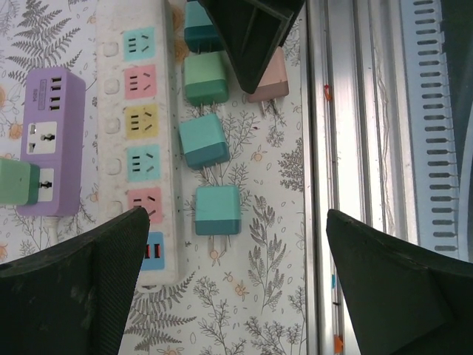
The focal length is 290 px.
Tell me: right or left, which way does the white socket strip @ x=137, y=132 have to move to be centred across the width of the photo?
Right.
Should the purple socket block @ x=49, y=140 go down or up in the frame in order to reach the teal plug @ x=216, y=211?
Down.
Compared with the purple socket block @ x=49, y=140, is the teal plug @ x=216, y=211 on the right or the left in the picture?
Right.
